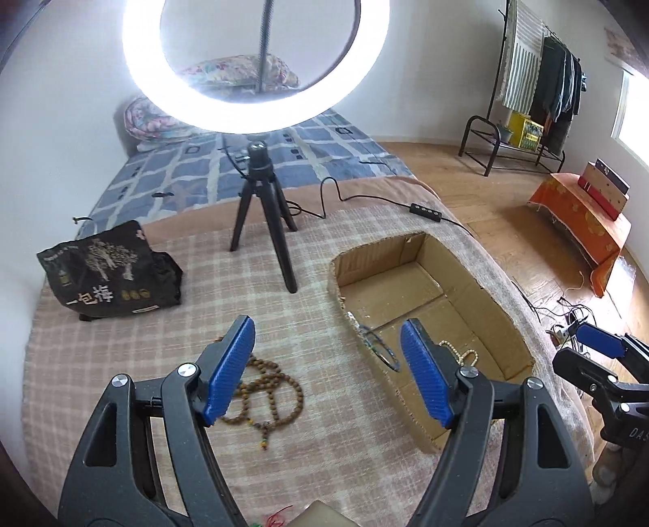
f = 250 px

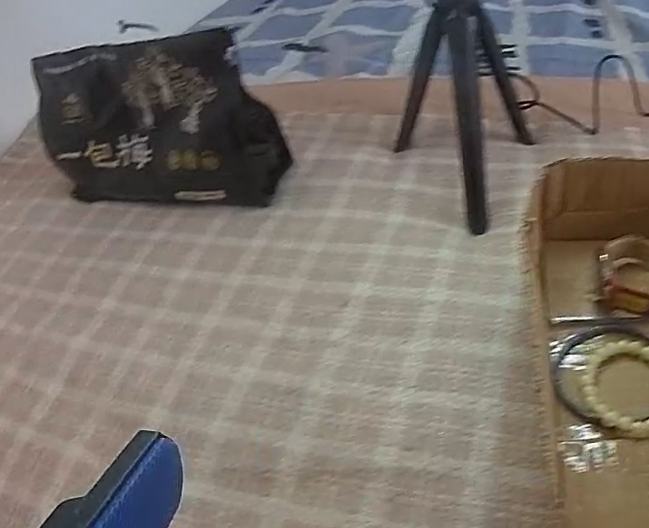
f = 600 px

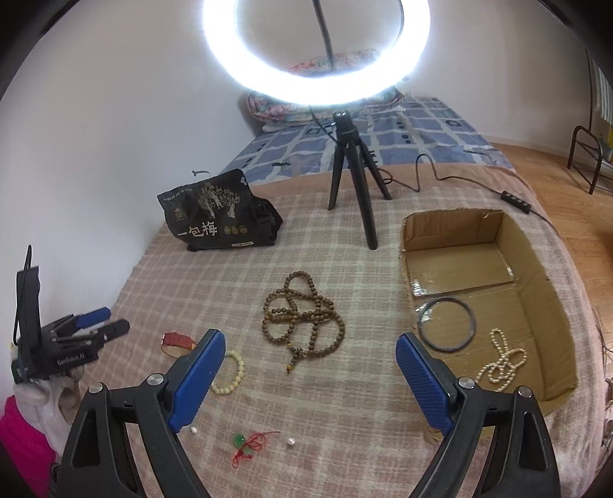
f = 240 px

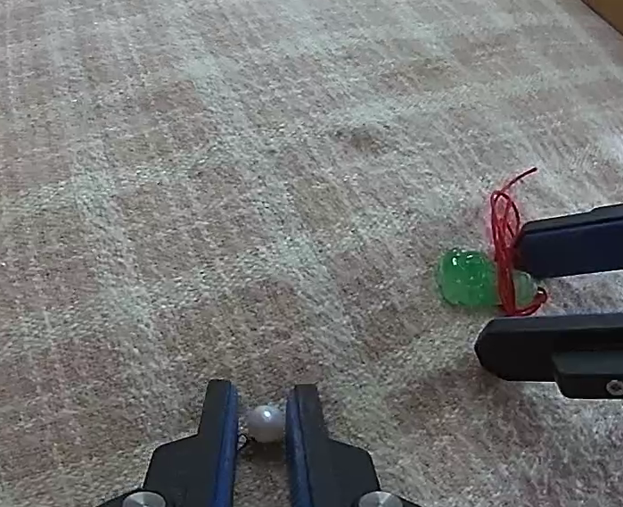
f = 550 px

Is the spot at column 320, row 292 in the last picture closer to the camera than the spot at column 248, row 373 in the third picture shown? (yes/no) yes
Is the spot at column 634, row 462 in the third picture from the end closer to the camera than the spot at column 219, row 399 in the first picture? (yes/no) no
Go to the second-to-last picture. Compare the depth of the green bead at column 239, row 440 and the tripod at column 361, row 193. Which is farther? the tripod
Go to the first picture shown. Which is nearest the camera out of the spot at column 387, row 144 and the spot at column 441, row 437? the spot at column 441, row 437
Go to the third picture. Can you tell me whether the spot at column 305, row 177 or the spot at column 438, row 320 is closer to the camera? the spot at column 438, row 320
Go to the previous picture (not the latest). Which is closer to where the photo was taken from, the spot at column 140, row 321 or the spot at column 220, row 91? the spot at column 140, row 321
